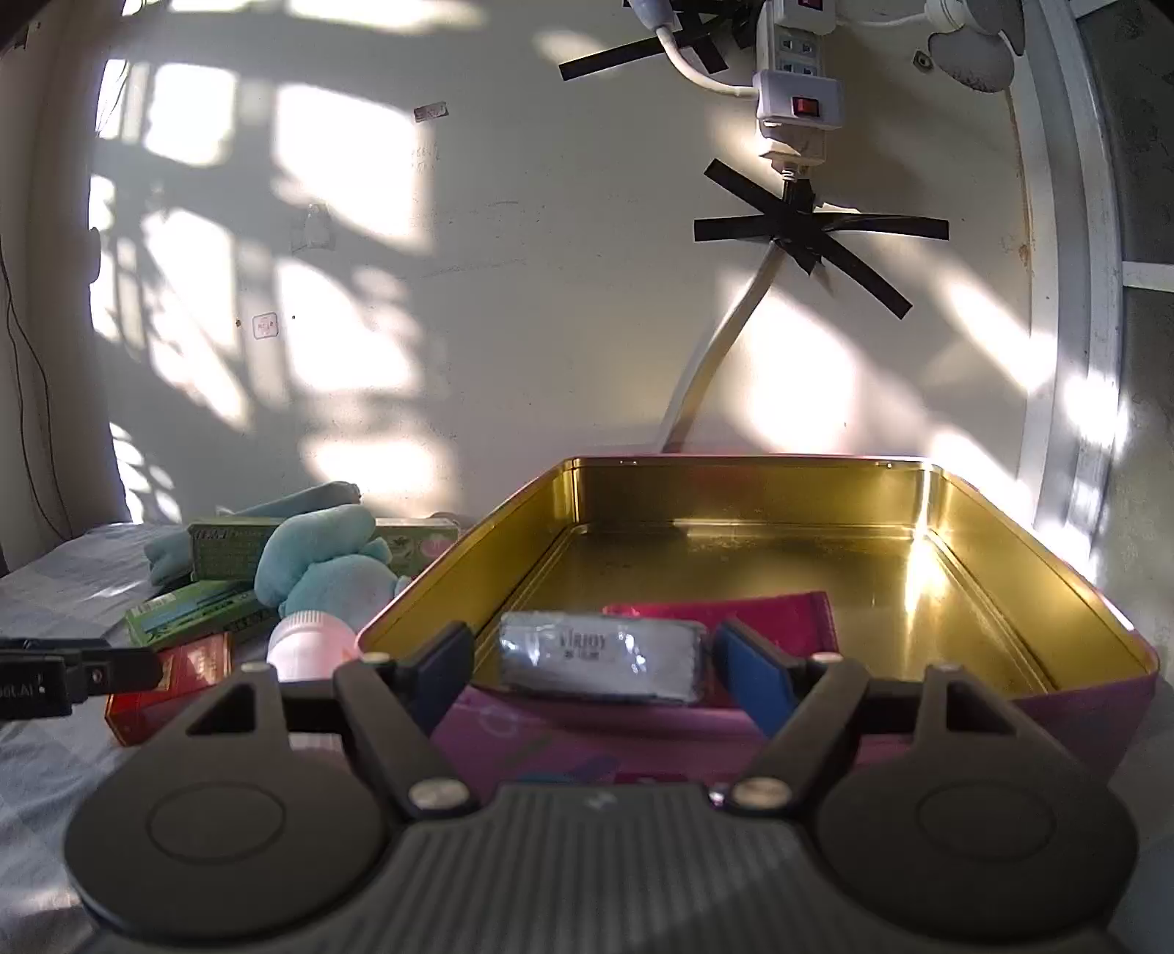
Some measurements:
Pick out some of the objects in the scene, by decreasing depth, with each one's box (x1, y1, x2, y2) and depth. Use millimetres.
green box: [188, 516, 459, 583], 304 mm
white power strip: [754, 0, 844, 175], 296 mm
green box: [125, 581, 278, 649], 280 mm
light blue plush toy: [255, 504, 410, 633], 278 mm
dark pink packet: [603, 591, 838, 708], 215 mm
pink bottle: [266, 611, 360, 682], 214 mm

